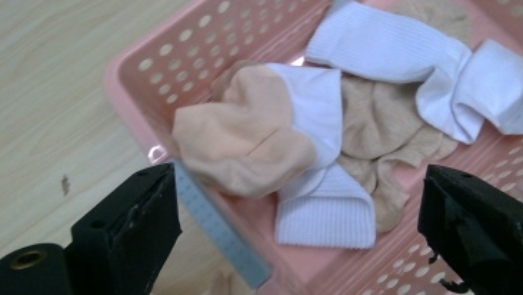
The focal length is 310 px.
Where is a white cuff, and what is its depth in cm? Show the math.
Pixel: (326, 219)
Edges: (280, 202), (371, 207)
Size in the image = √((371 - 280)² + (207 - 202)²) = 91 px
Physical size ≈ 6.5 cm
Depth = focal length · physical size / size in the image = 310 · 6.5 / 91 = 22.1 cm
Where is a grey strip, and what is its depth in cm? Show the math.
Pixel: (220, 225)
Edges: (204, 233), (224, 216)
Size in the image = √((224 - 204)² + (233 - 216)²) = 26 px
Physical size ≈ 1.3 cm
Depth = focal length · physical size / size in the image = 310 · 1.3 / 26 = 15.5 cm
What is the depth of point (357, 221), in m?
0.216
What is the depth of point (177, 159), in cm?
16.6
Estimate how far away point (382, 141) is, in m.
0.227
